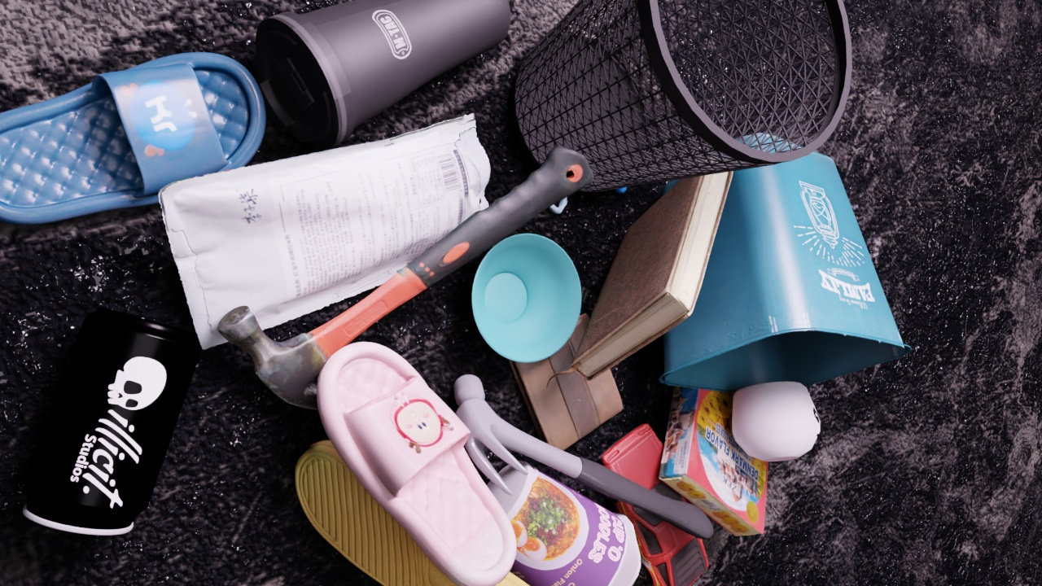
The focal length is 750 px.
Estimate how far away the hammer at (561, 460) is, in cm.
71.7
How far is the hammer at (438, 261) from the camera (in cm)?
63.6
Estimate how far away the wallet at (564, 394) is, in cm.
76.9
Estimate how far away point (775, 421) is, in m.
0.785
